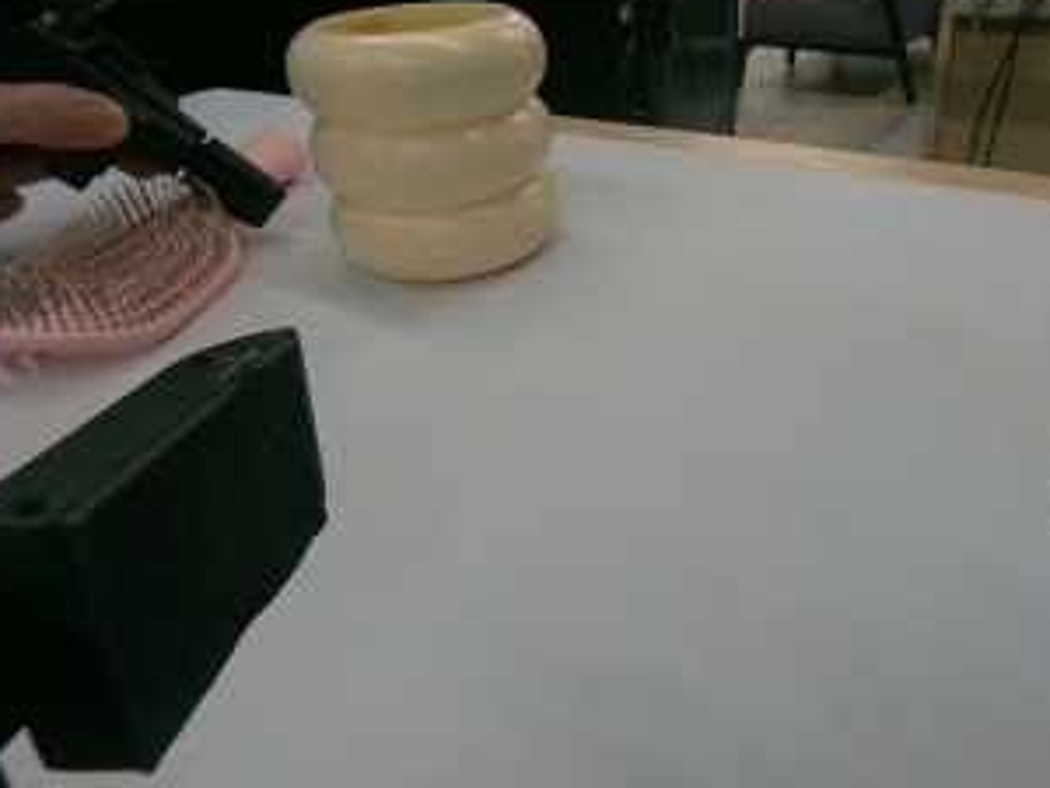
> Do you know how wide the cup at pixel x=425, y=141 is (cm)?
9.6 cm or so.
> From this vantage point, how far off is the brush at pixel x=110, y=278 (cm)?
It's roughly 31.4 cm from the lens.
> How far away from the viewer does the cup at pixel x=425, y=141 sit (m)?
Around 0.294 m.
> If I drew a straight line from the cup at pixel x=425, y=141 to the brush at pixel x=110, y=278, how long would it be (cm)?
approx 14.7 cm
